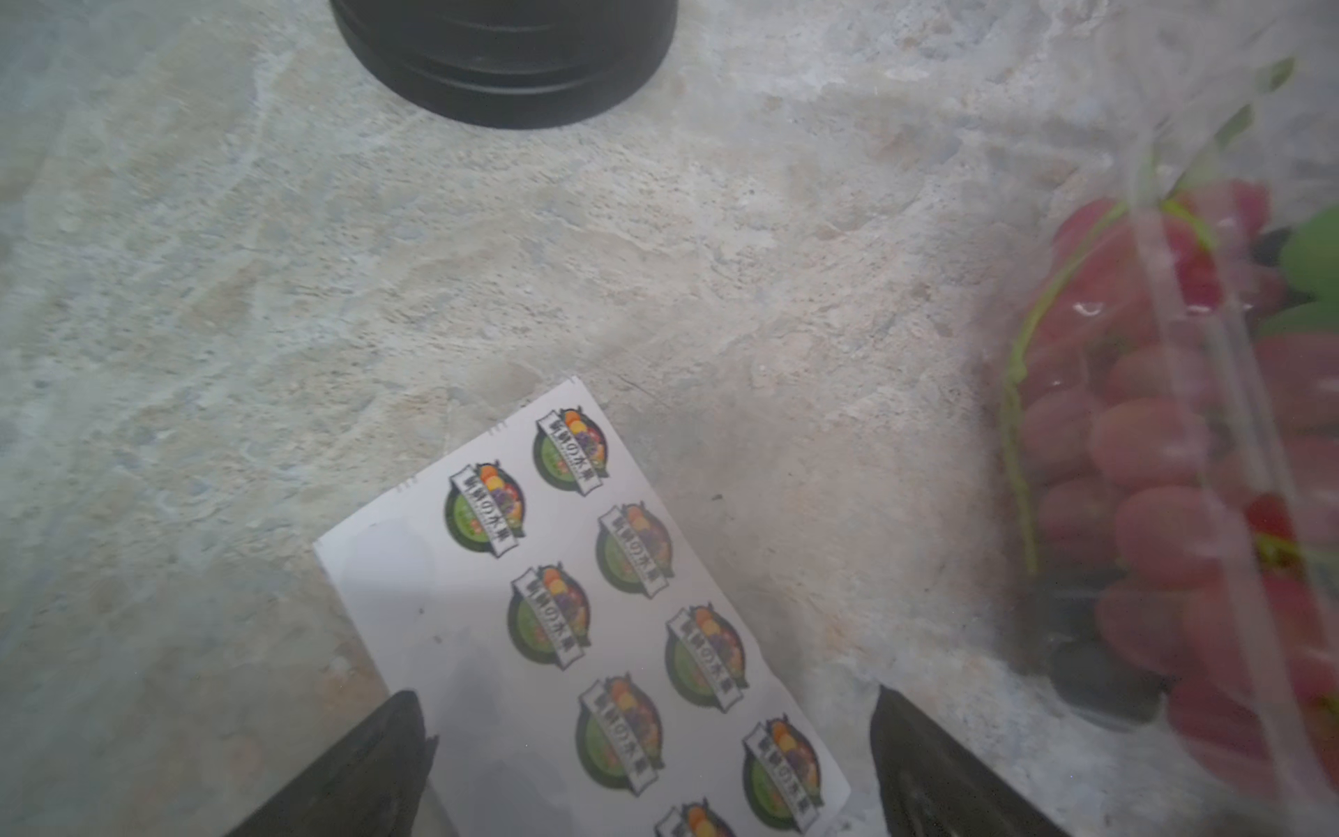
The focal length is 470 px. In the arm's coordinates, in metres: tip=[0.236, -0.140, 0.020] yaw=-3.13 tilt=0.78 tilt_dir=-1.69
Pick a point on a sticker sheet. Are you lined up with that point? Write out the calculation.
Sticker sheet: at (532, 597)
Spot straight below the gripper: (643, 690)
Error right in the image ≈ -0.026 m
Error up in the image ≈ 0.019 m
Image right, in the arm's axes = (cos(yaw), sin(yaw)) = (cos(-3.13), sin(-3.13)) = (-1.000, -0.012)
Image up, in the arm's axes = (-sin(yaw), cos(yaw)) = (0.012, -1.000)
Move = error right * image right + error up * image up = -0.026 * (-1.000, -0.012) + 0.019 * (0.012, -1.000) = (0.026, -0.019) m
Target = tip + move = (0.236, -0.140) + (0.026, -0.019) = (0.262, -0.159) m
Distance to move = sqrt(0.026^2 + (-0.019)^2) = 0.032 m
Lined up (within 0.02 m)? 0.032 >= 0.02, so no
